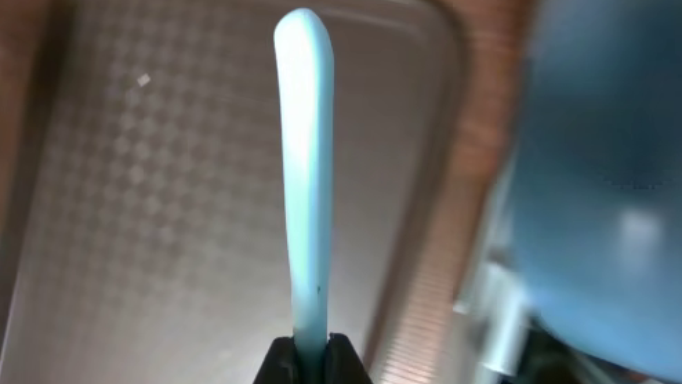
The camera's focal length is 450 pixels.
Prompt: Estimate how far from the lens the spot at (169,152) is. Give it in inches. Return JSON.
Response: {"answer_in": 12.2}

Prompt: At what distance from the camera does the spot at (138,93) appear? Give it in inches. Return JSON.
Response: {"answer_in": 12.3}

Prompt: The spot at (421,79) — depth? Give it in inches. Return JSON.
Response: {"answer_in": 11.0}

